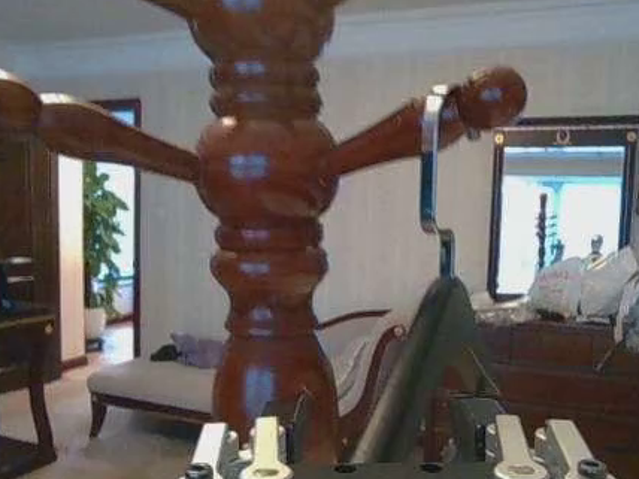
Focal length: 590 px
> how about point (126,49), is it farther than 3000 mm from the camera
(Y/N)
Y
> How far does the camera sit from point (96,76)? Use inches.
~166.7 in
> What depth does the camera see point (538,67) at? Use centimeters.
~313.7 cm
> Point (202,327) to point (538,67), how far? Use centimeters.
~259.6 cm
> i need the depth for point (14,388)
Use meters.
~4.151 m
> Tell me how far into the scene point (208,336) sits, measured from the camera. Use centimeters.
~393.4 cm
